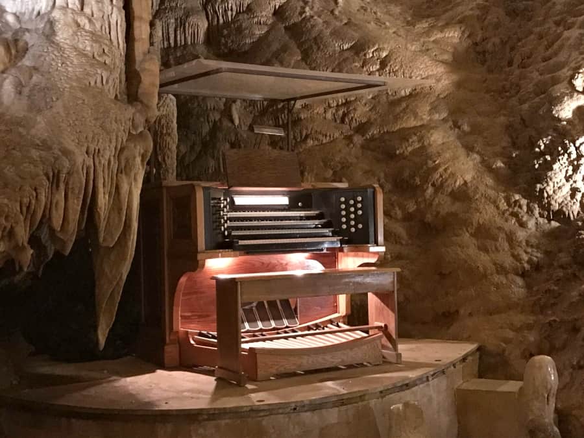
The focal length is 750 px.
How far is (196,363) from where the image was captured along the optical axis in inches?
251

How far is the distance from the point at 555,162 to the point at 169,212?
12.8 feet

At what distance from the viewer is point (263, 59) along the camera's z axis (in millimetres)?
8938

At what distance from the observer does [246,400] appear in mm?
5172

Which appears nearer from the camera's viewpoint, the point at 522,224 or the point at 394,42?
the point at 522,224

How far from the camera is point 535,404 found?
18.1 ft

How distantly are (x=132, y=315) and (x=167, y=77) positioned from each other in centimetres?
234

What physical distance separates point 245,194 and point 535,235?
2944mm

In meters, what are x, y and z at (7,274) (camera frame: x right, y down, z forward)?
(-2.92, 0.57, 7.68)

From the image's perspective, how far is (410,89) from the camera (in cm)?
848

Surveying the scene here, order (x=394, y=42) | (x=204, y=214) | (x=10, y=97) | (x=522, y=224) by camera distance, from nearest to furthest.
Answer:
(x=10, y=97), (x=204, y=214), (x=522, y=224), (x=394, y=42)

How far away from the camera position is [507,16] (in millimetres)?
8969

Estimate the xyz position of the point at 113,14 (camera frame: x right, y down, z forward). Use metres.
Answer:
(-1.26, -1.45, 5.30)

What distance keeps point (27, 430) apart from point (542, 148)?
5.51 metres

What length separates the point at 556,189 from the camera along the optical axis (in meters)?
7.46

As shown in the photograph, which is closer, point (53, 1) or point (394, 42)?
point (53, 1)

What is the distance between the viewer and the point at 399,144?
323 inches

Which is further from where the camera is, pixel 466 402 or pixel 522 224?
pixel 522 224

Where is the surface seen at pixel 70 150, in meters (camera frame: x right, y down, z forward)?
(-1.37, -0.42, 4.62)

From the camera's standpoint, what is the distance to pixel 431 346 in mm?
7043

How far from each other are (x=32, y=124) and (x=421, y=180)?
14.8 feet

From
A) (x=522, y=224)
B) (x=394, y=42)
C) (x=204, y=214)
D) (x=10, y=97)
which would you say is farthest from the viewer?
(x=394, y=42)

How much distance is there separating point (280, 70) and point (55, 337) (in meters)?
3.34
